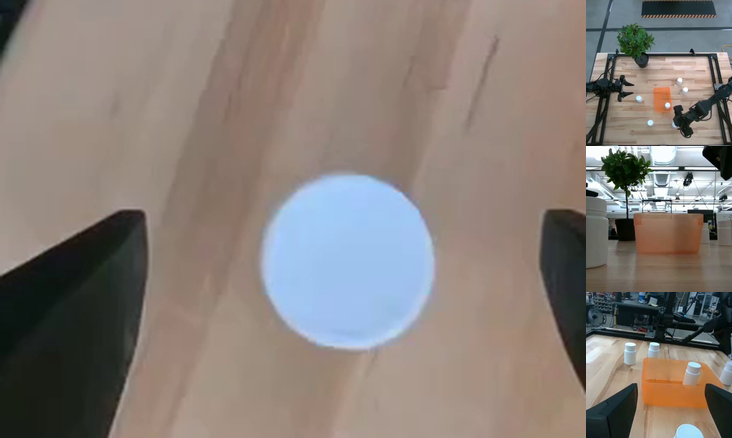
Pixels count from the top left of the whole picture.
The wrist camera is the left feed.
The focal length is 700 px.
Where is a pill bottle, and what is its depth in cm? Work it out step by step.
Position in the image: (345, 261)
Opposite edges: (348, 173), (348, 349)
Span in the image = 349 - 173 = 176 px
Actual span ~ 3.6 cm
Distance = focal length * actual span / span in the image = 700 * 3.6 / 176 = 14.3 cm
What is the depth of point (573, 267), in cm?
9.7
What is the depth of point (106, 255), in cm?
8.9
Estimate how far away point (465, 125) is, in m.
0.219
